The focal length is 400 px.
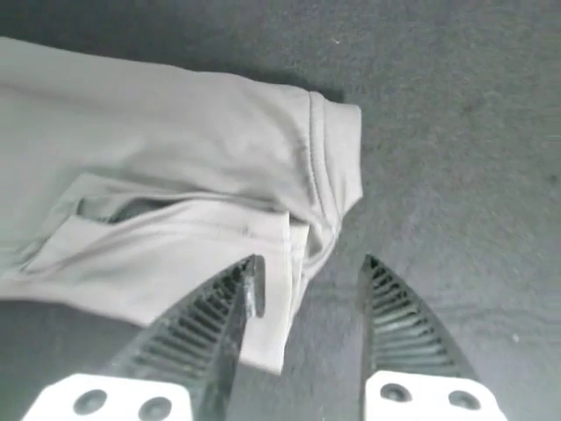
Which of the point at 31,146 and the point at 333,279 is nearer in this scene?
the point at 31,146

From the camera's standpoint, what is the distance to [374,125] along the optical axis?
0.208 m

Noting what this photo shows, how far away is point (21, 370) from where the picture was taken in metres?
0.236

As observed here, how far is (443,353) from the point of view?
0.075 m

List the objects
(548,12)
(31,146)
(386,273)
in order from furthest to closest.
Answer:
(548,12) → (31,146) → (386,273)

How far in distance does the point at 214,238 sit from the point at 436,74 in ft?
0.456

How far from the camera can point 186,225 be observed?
0.530 ft

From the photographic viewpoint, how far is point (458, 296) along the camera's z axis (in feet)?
0.745

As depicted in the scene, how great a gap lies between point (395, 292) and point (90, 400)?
2.52 inches

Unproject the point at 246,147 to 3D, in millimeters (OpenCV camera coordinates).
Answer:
(-12, -23, 160)

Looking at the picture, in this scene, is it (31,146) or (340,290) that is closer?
(31,146)

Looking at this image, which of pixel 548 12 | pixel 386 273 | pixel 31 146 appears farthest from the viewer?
pixel 548 12

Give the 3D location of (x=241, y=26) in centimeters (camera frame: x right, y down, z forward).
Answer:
(-1.7, -8.8, 19.8)

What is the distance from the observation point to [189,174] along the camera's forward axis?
0.160 meters

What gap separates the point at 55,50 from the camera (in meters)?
0.196

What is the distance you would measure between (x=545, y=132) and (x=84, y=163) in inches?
8.82

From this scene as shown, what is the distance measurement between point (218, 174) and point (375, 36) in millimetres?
109

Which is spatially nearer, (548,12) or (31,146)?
(31,146)

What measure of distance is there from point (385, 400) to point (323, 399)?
0.196 metres

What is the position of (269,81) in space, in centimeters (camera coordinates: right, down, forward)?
(-0.3, -6.3, 20.3)

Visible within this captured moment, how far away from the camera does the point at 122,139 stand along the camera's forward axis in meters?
0.159

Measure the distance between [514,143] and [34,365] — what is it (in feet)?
0.975

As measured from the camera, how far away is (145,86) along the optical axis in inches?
6.41
